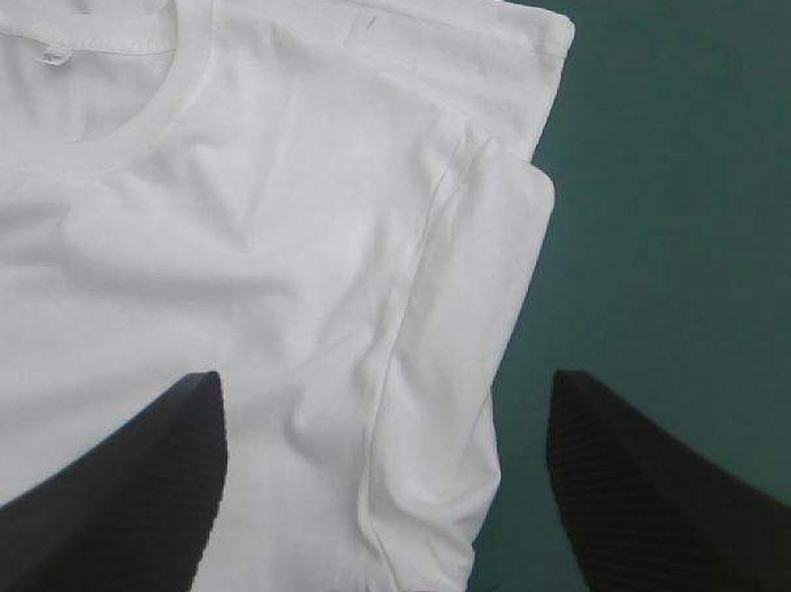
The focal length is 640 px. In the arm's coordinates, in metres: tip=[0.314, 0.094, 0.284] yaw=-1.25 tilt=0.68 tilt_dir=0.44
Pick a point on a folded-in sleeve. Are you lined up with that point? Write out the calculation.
Folded-in sleeve: pixel (462, 357)
Going straight down, the gripper lands at: (413, 440)
Error right in the picture ≈ 0.023 m
Error up in the picture ≈ 0.039 m
Picture right, in the arm's axes = (cos(yaw), sin(yaw)) = (cos(-1.25), sin(-1.25)) = (0.315, -0.949)
Picture up, in the arm's axes = (-sin(yaw), cos(yaw)) = (0.949, 0.315)
Move = error right × picture right + error up × picture up = 0.023 × (0.315, -0.949) + 0.039 × (0.949, 0.315) = (0.044, -0.010) m
Target = tip + move = (0.314, 0.094) + (0.044, -0.010) = (0.358, 0.084) m
Distance to move = √(0.044² + (-0.010)²) = 0.045 m
Lined up (within 0.02 m)? 0.045 ≥ 0.02, so no
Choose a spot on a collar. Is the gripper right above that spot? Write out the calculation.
Collar: pixel (130, 123)
Going straight down, the gripper lands at: (413, 440)
Error right in the picture ≈ -0.158 m
Error up in the picture ≈ 0.167 m
Picture right, in the arm's axes = (cos(yaw), sin(yaw)) = (cos(-1.25), sin(-1.25)) = (0.315, -0.949)
Picture up, in the arm's axes = (-sin(yaw), cos(yaw)) = (0.949, 0.315)
Move = error right × picture right + error up × picture up = -0.158 × (0.315, -0.949) + 0.167 × (0.949, 0.315) = (0.109, 0.203) m
Target = tip + move = (0.314, 0.094) + (0.109, 0.203) = (0.423, 0.297) m
Distance to move = √(0.109² + 0.203²) = 0.230 m
Lined up (within 0.02 m)? 0.230 ≥ 0.02, so no
